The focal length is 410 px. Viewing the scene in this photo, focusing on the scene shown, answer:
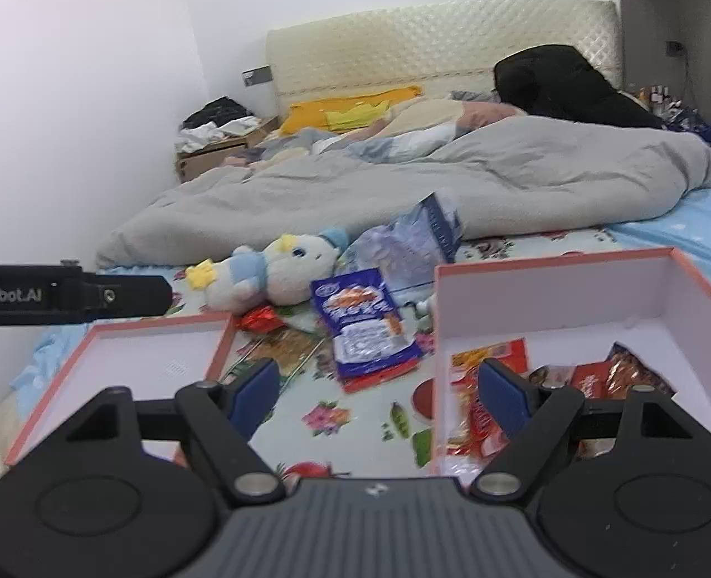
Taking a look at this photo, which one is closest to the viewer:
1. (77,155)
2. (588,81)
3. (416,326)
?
(416,326)

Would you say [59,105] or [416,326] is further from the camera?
[59,105]

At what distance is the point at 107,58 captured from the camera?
4.274 ft

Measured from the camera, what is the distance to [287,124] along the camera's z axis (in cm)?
176.3

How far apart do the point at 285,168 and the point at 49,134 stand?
3.053ft

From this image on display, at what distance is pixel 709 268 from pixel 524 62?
93.4cm

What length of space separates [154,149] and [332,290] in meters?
1.567

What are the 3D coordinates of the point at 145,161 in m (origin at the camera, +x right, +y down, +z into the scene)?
(-0.975, -0.567, 1.661)

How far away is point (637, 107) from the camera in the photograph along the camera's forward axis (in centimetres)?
97.0

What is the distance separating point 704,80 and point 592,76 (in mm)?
1074

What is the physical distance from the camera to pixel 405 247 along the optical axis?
61.9cm

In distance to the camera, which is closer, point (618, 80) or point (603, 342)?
point (603, 342)

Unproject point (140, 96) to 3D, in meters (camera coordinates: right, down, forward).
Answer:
(-1.010, -0.868, 1.570)

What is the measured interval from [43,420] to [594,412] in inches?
28.67

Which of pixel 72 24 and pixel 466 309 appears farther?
pixel 72 24

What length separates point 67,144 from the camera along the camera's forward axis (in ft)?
3.868

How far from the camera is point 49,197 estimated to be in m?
1.124

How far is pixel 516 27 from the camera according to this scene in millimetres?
1583

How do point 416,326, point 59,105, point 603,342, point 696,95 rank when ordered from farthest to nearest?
point 696,95
point 59,105
point 416,326
point 603,342

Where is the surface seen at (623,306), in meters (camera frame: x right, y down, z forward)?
(0.368, 0.029, 0.484)

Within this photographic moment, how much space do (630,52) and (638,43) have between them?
70mm

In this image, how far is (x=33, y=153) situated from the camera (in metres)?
1.021

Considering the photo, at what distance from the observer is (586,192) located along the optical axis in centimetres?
70.8
